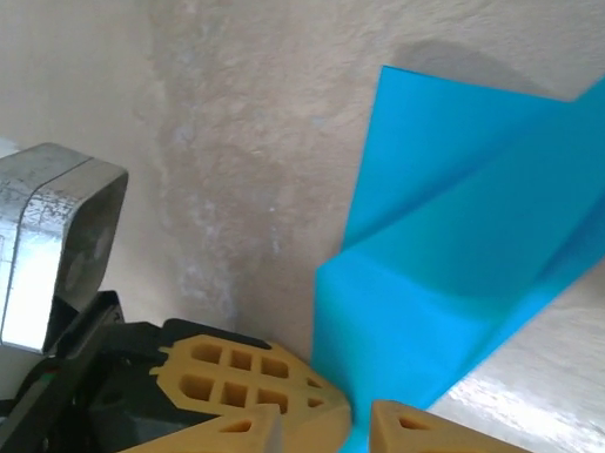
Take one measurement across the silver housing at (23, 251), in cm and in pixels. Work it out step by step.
True size ~ 5.2 cm
Edges: (0, 343), (52, 144)
Apparent size = sqrt((52 - 0)**2 + (343 - 144)**2) = 206 px
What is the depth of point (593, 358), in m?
0.11
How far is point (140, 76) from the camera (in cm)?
20.0
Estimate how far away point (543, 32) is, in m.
0.10
